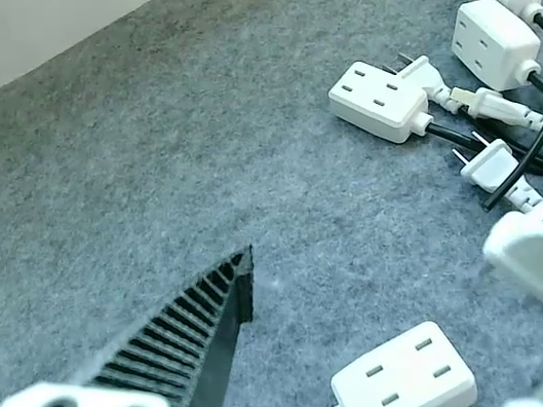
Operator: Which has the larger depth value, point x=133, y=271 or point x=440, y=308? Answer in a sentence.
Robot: Depth comparison of point x=133, y=271 and point x=440, y=308: the farther is point x=133, y=271.
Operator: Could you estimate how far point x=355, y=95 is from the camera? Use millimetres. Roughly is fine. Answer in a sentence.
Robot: In this image, the depth of point x=355, y=95 is roughly 256 mm.
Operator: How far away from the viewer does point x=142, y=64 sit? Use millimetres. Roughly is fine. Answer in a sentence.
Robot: The estimated depth of point x=142, y=64 from the camera is 358 mm.
